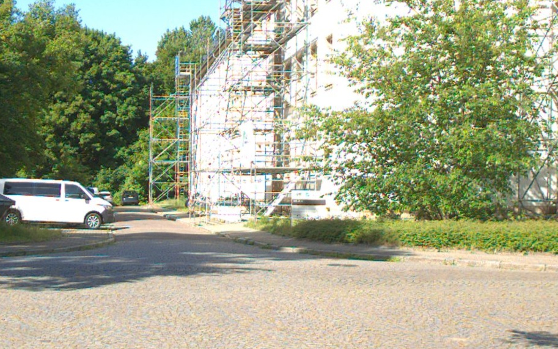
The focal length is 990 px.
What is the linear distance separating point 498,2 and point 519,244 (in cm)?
947

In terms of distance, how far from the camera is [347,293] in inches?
630

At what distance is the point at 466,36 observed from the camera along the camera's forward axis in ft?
95.9

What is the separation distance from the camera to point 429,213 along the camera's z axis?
3256cm

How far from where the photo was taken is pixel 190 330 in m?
10.9

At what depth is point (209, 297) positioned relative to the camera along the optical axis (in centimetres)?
1434

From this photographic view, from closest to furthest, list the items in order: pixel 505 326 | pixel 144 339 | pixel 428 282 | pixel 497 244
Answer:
pixel 144 339 → pixel 505 326 → pixel 428 282 → pixel 497 244

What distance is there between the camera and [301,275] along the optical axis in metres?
18.5

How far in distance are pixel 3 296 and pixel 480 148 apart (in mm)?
18797

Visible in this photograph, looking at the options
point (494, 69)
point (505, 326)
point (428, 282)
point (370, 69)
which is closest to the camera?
point (505, 326)

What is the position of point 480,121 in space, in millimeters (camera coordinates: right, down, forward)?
(6172, -1543, 31419)

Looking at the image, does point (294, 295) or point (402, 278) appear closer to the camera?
point (294, 295)

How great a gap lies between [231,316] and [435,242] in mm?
15767

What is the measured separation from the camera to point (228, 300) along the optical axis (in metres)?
14.1

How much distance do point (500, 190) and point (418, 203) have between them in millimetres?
2403

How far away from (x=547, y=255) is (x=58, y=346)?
18.2m

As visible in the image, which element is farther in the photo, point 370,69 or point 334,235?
point 370,69

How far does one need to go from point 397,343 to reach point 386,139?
66.3 ft

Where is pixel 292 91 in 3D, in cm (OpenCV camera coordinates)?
(65, -395, 4953)

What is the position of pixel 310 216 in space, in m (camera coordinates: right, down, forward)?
(1.12, 1.47, 36.22)

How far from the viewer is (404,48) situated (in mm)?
30648

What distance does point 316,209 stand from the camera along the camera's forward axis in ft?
119
